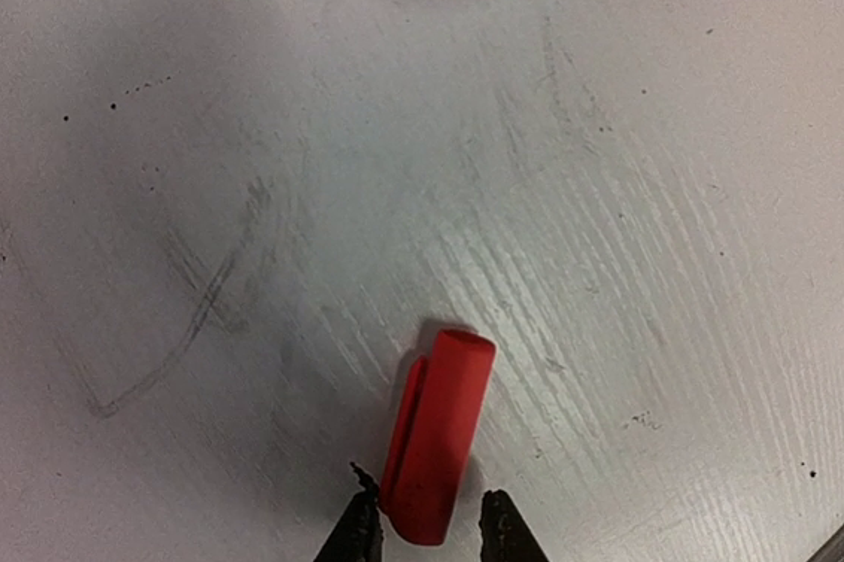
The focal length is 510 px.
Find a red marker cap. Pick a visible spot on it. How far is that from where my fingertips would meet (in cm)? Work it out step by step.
Where the fingertips would meet: pixel (439, 508), depth ≈ 9.4 cm
Red marker cap: pixel (442, 401), depth ≈ 9.0 cm
Ahead = object depth − fingertip depth = 9.0 − 9.4 = -0.4 cm
Right of the fingertips ≈ 0.1 cm
Down from the fingertips ≈ -2.4 cm
Total distance = √(ahead² + right² + down²) = √((-0.4)² + 0.1² + (-2.4)²) = 2.4 cm
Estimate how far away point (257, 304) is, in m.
0.087
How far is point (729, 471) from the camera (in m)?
0.112
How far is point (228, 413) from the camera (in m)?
0.088
